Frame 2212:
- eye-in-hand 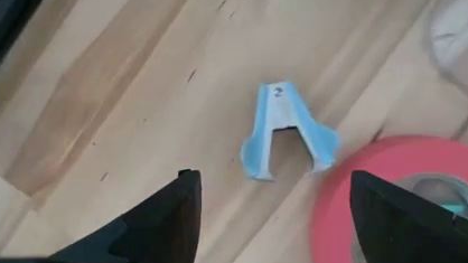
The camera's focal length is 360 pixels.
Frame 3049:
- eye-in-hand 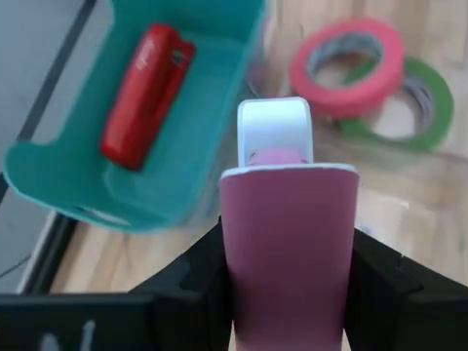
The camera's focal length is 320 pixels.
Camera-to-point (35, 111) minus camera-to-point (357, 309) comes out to 137.0cm.
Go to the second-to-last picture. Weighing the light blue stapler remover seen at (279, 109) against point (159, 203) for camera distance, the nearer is point (159, 203).
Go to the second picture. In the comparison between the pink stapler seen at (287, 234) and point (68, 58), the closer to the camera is the pink stapler seen at (287, 234).
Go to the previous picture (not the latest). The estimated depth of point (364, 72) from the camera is 20.3cm.
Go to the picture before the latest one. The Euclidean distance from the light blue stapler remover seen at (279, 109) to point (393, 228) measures 11.5cm.
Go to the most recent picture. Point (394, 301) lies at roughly 6.0cm from the camera.
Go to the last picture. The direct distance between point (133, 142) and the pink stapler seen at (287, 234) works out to 31.3cm.
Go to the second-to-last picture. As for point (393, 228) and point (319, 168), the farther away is point (319, 168).
